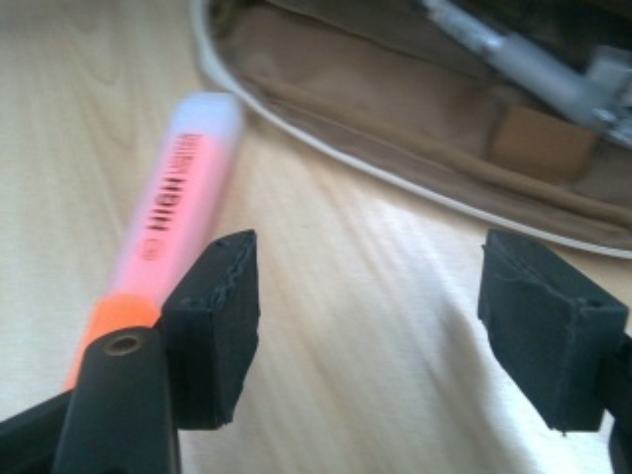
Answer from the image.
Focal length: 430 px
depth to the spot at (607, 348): 6.6 centimetres
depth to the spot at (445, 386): 11.6 centimetres
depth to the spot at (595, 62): 12.2 centimetres
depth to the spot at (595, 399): 6.9 centimetres
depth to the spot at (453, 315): 12.4 centimetres
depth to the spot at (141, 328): 7.0 centimetres
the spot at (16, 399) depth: 13.0 centimetres
